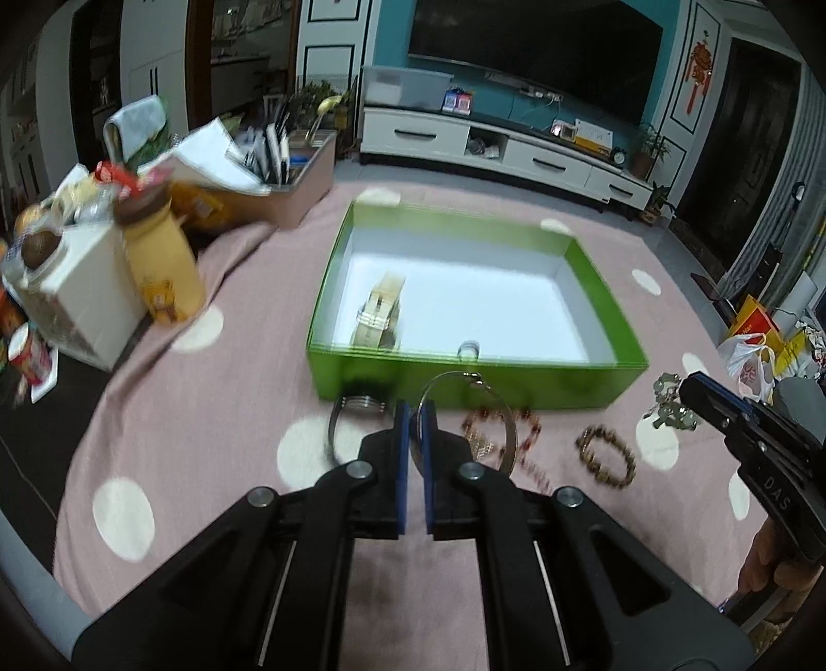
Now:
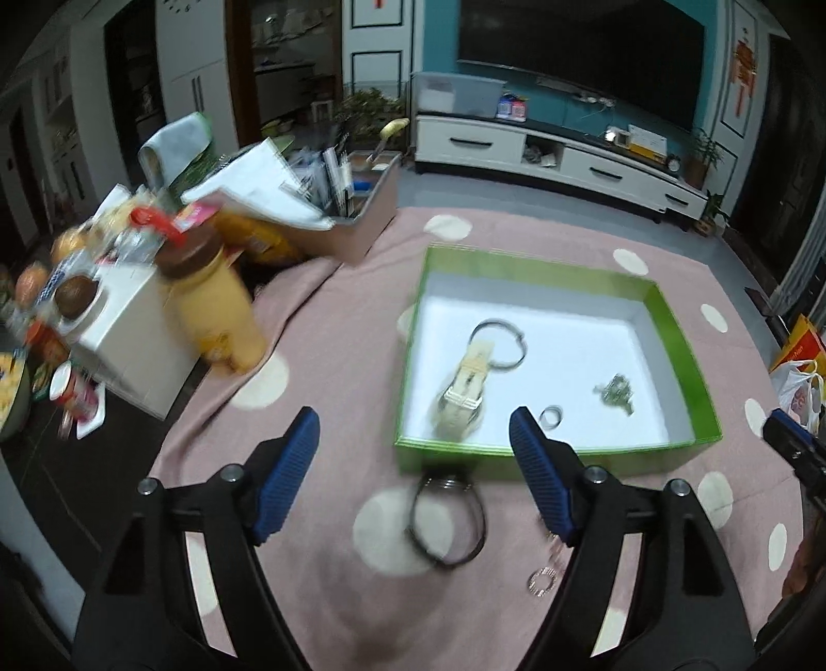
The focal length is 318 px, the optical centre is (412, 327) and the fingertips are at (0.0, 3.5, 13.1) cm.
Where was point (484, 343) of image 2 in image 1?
[396, 274]
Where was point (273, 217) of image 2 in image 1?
[217, 181]
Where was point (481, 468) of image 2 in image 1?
[397, 391]
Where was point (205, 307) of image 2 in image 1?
[153, 253]
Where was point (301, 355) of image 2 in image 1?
[236, 304]
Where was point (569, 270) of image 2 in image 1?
[488, 225]
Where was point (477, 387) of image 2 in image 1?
[387, 308]
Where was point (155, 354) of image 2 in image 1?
[106, 306]
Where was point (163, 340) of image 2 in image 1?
[114, 293]
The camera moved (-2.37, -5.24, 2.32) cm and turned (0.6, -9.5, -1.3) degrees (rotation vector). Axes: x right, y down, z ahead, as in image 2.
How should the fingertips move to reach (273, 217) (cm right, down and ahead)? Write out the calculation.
Match in image 1: (217, 181)
Lens distortion: too large to triangulate
Depth by eye ~ 28.9 cm
Right of the camera ~ -14.2 cm
Down from the camera ~ -11.3 cm
Offset = (right, down, depth) - fingertips = (-14.2, -11.3, 28.9) - (0.0, 3.5, 13.1) = (-14.2, -14.8, 15.8) cm
If I closed now, would that point be between the fingertips? no
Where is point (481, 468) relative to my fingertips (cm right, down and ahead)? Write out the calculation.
Match in image 1: (397, 391)
Lens distortion: too large to triangulate
Depth by eye ~ 19.4 cm
Right of the camera ~ 4.6 cm
Down from the camera ~ 9.4 cm
Offset = (right, down, depth) - fingertips = (4.6, 9.4, 19.4) - (0.0, 3.5, 13.1) = (4.6, 5.9, 6.3) cm
If I closed now, would that point be between the fingertips? no
